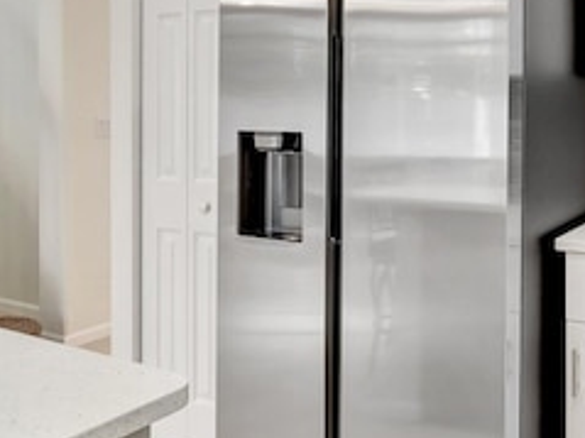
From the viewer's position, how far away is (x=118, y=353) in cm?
294

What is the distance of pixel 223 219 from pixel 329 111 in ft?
1.62

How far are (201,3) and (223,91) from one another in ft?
1.82

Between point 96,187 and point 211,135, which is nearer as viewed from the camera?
point 211,135

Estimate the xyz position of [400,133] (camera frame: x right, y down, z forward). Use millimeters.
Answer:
(288, -225, 1820)

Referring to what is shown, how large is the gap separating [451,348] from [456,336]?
0.04 meters

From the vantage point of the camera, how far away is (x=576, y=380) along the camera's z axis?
6.03 feet

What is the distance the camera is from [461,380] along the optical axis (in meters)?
1.79

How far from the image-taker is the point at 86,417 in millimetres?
873

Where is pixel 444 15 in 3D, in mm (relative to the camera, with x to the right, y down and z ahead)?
(383, -513, 1687)

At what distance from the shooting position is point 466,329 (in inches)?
69.7

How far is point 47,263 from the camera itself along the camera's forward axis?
4.02 m

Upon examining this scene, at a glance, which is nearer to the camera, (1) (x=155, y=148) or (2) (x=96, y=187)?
(1) (x=155, y=148)

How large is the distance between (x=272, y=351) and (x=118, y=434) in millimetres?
1309

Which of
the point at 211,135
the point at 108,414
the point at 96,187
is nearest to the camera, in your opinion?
the point at 108,414

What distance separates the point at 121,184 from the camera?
9.28 feet

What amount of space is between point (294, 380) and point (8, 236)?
3.02 m

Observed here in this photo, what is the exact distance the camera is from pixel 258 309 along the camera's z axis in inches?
86.3

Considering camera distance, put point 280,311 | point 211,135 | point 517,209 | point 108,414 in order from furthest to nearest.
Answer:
point 211,135 > point 280,311 > point 517,209 > point 108,414

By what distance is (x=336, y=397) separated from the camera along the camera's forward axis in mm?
2070

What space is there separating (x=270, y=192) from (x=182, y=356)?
842 mm

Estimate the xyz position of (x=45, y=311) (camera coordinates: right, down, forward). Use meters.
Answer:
(-1.20, 0.44, 4.06)

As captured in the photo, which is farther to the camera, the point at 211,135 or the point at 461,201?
the point at 211,135
